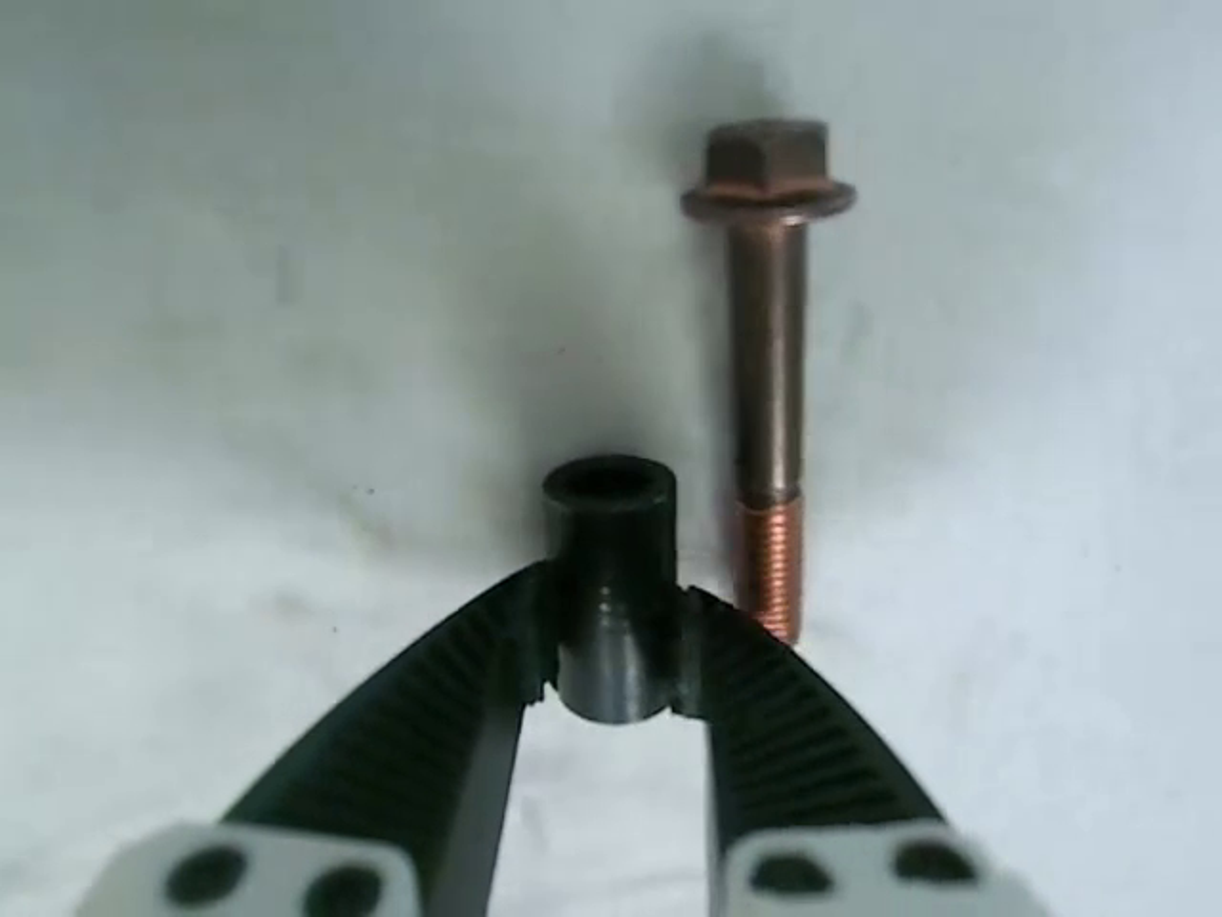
What's the straight distance from the copper-coloured bolt located at (768, 365) over to the short black sleeve located at (611, 522)?
Approx. 1.4 inches
Guess how far the short black sleeve located at (611, 522) is from the lens.
Approx. 4.9 inches
Can I get the width of the short black sleeve located at (611, 522)?
Approx. 0.7 inches
How much does the short black sleeve located at (611, 522) measure along its longest side?
Approx. 1.7 inches
